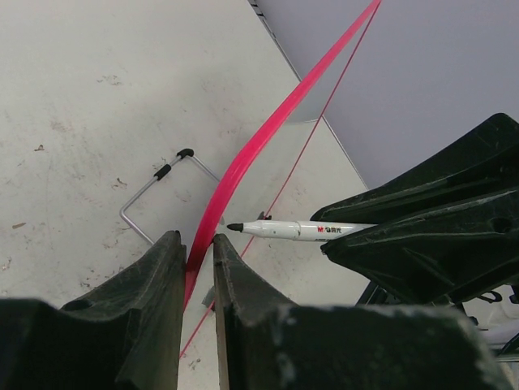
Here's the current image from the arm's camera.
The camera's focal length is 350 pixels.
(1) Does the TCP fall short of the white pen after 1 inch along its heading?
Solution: no
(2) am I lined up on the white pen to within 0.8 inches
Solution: no
